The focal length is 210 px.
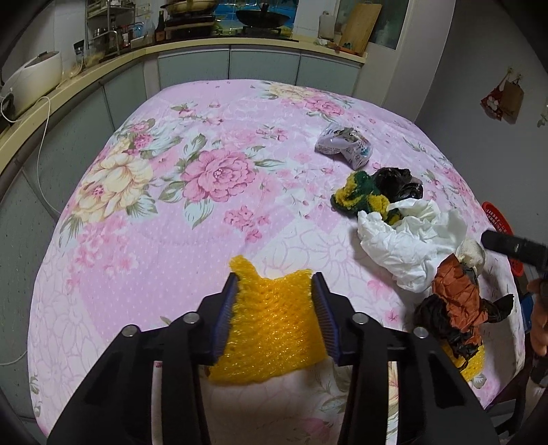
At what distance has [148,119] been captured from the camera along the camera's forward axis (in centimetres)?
25.2

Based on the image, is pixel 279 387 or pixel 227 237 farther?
pixel 227 237

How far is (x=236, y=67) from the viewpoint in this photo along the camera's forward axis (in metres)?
0.83

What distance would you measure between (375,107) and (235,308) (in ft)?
1.77

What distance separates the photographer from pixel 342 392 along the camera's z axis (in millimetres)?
101

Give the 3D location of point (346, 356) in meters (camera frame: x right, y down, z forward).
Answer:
(0.026, 0.046, 0.062)

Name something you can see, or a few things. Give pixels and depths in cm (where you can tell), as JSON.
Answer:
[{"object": "green-yellow sponge", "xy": [360, 195], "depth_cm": 18.8}, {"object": "silver wrapper", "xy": [343, 144], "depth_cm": 22.6}, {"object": "black bag", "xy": [397, 181], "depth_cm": 17.3}, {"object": "white rice cooker", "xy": [31, 75]}, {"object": "pink flowered cloth", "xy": [206, 240], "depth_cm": 15.9}, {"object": "yellow foam net", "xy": [274, 329]}]

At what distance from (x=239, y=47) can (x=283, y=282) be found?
3.655 ft

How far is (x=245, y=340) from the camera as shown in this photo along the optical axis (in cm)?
10.9

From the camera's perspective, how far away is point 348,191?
177 mm

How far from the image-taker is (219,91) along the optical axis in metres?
0.32

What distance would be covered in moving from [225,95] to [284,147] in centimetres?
18.4

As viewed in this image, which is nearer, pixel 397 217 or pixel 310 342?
pixel 310 342

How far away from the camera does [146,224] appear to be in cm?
15.9

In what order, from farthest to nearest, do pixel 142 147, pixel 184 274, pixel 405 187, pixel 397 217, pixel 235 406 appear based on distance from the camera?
pixel 142 147
pixel 405 187
pixel 397 217
pixel 184 274
pixel 235 406

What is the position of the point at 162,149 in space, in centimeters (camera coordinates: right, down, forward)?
(-13.5, -9.5, 21.8)

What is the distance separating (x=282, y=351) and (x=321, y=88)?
1292 millimetres

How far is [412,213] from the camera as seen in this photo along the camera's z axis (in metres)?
0.15
